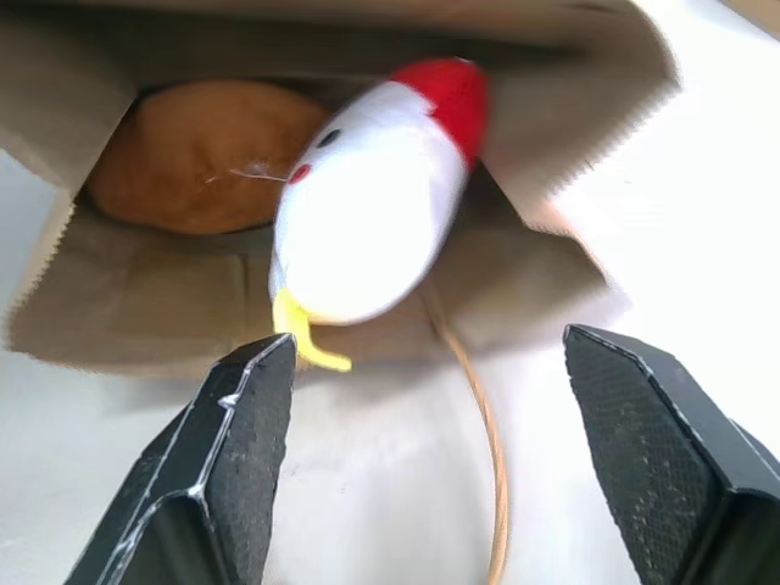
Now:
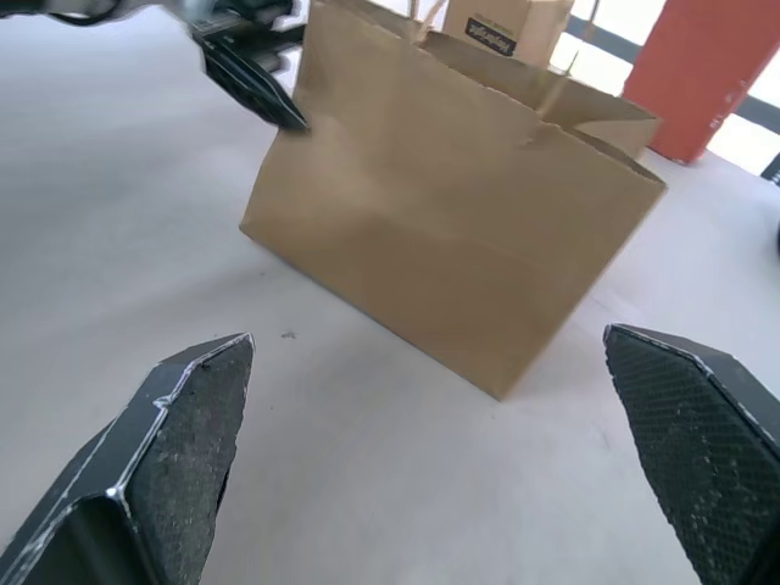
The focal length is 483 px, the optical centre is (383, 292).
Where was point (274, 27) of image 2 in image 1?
out of view
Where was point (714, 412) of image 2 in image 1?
on the gripper
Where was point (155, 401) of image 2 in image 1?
on the gripper
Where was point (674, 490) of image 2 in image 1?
on the gripper
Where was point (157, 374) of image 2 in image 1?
on the gripper
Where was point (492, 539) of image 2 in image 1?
out of view
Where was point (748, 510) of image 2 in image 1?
on the gripper
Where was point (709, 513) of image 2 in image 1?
on the gripper
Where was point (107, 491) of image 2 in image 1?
on the gripper
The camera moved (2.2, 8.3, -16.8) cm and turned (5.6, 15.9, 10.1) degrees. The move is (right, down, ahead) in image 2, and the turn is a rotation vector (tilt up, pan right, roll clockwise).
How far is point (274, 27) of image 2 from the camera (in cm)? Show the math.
Match in image 1: out of view, so can't triangulate
Depth by eye ≈ 29.4 cm
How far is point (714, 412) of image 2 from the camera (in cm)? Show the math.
Match in image 1: it moves with the camera, so can't triangulate
Depth by eye ≈ 6.8 cm
